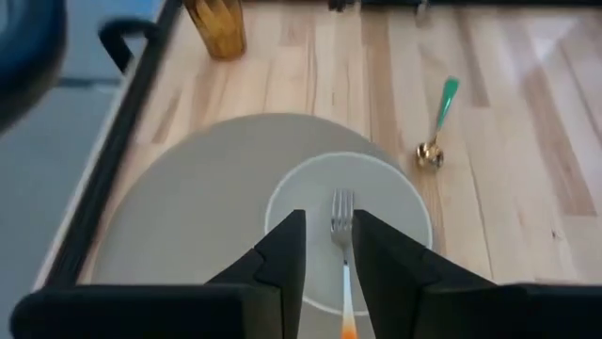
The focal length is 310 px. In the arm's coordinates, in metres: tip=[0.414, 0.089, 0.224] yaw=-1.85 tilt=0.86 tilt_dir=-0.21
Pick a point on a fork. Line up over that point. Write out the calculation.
Fork: pixel (341, 219)
Going straight down, the gripper lands at: (333, 301)
Gap right in the image: about 0.013 m
Gap up in the image: about 0.085 m
Image right, in the arm's axes = (cos(yaw), sin(yaw)) = (cos(-1.85), sin(-1.85)) = (-0.276, -0.961)
Image up, in the arm's axes = (-sin(yaw), cos(yaw)) = (0.961, -0.276)
Move = gap right * image right + gap up * image up = 0.013 * (-0.276, -0.961) + 0.085 * (0.961, -0.276) = (0.078, -0.036) m
Goal = tip + move = (0.414, 0.089) + (0.078, -0.036) = (0.492, 0.053) m
Length of the move = sqrt(0.078^2 + (-0.036)^2) = 0.086 m
Lined up before moving (within 0.02 m)? 0.086 >= 0.02, so no
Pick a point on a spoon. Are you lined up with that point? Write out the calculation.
Spoon: pixel (429, 152)
Going straight down, the gripper lands at: (333, 301)
Gap right in the image: about 0.131 m
Gap up in the image: about 0.175 m
Image right, in the arm's axes = (cos(yaw), sin(yaw)) = (cos(-1.85), sin(-1.85)) = (-0.276, -0.961)
Image up, in the arm's axes = (-sin(yaw), cos(yaw)) = (0.961, -0.276)
Move = gap right * image right + gap up * image up = 0.131 * (-0.276, -0.961) + 0.175 * (0.961, -0.276) = (0.132, -0.174) m
Goal = tip + move = (0.414, 0.089) + (0.132, -0.174) = (0.546, -0.085) m
Length of the move = sqrt(0.132^2 + (-0.174)^2) = 0.218 m
Lined up (within 0.02 m)? 0.218 >= 0.02, so no
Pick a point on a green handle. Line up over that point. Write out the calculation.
Green handle: pixel (450, 88)
Going straight down, the gripper lands at: (333, 301)
Gap right in the image: about 0.182 m
Gap up in the image: about 0.281 m
Image right, in the arm's axes = (cos(yaw), sin(yaw)) = (cos(-1.85), sin(-1.85)) = (-0.276, -0.961)
Image up, in the arm's axes = (-sin(yaw), cos(yaw)) = (0.961, -0.276)
Move = gap right * image right + gap up * image up = 0.182 * (-0.276, -0.961) + 0.281 * (0.961, -0.276) = (0.220, -0.252) m
Goal = tip + move = (0.414, 0.089) + (0.220, -0.252) = (0.634, -0.163) m
Length of the move = sqrt(0.220^2 + (-0.252)^2) = 0.335 m
Lined up before moving (within 0.02 m)? 0.335 >= 0.02, so no
